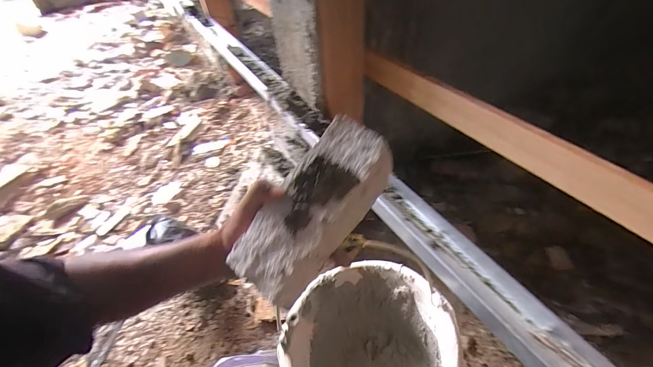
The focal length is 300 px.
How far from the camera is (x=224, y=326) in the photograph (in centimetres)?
77.5

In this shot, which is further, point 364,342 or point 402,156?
point 402,156

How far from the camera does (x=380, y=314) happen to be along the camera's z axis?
1.916 feet

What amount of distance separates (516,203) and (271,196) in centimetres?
90.4

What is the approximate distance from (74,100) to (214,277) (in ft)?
4.558

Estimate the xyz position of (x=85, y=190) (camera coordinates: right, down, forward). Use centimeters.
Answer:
(-88.1, 2.4, 111.2)

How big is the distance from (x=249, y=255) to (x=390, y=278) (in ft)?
1.085

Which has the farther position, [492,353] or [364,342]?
[492,353]

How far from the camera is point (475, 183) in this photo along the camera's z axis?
3.324 feet

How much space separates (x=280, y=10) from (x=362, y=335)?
2.186 ft

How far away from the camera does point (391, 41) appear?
0.813 meters

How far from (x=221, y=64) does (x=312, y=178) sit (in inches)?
47.76

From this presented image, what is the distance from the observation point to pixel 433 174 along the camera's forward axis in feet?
3.419

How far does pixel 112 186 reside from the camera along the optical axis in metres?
1.120

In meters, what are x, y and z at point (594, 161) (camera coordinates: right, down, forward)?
(0.344, -0.028, 0.392)

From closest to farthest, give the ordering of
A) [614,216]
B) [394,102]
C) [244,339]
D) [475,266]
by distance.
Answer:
[614,216] < [475,266] < [244,339] < [394,102]

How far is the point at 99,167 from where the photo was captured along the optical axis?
116.4 centimetres

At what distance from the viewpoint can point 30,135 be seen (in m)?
1.209

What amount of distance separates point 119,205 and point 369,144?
1.066m

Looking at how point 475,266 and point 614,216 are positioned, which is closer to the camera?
point 614,216

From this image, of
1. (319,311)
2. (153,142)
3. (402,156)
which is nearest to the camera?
(319,311)

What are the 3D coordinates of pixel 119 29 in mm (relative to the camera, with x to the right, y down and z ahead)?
(-1019, -763, 1503)

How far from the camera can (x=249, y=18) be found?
1398 mm
